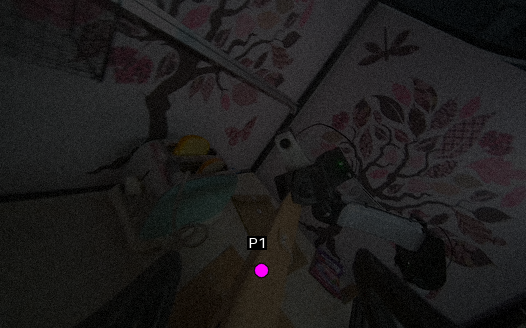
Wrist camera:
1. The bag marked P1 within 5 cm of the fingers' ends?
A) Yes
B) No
B
